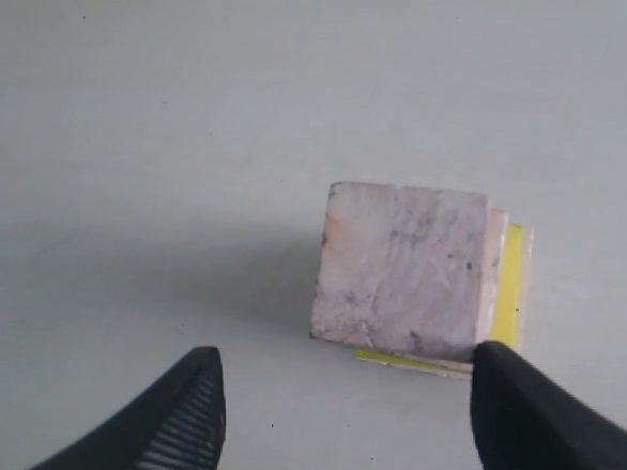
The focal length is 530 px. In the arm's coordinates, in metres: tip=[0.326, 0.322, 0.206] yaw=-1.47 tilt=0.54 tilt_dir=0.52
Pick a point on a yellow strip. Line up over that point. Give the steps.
Yellow strip: at (513, 283)
Where the gripper would land: (418, 335)
Error right in the image ≈ 0.046 m
Error up in the image ≈ 0.028 m
Image right, in the arm's axes = (cos(yaw), sin(yaw)) = (cos(-1.47), sin(-1.47)) = (0.101, -0.995)
Image up, in the arm's axes = (-sin(yaw), cos(yaw)) = (0.995, 0.101)
Move = error right × image right + error up × image up = 0.046 × (0.101, -0.995) + 0.028 × (0.995, 0.101) = (0.033, -0.043) m
New position = tip + move = (0.326, 0.322) + (0.033, -0.043) = (0.359, 0.279) m
Length of the move = √(0.033² + (-0.043)²) = 0.054 m
Lined up to begin with (within 0.02 m)? 0.054 ≥ 0.02, so no
